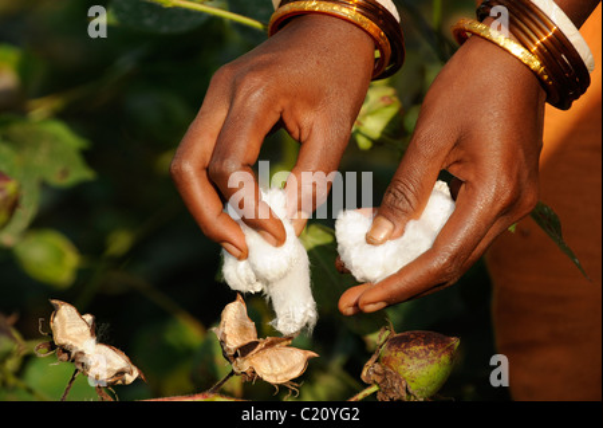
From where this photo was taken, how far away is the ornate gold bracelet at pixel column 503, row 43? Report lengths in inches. Looks like 21.1 inches.
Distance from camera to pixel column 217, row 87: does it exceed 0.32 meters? yes
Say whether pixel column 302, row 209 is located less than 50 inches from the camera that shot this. yes
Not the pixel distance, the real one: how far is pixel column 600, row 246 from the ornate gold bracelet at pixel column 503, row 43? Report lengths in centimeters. They're about 20.4 centimeters apart.
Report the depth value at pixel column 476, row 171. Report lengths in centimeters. Roughly 52.5 centimeters from the viewpoint.
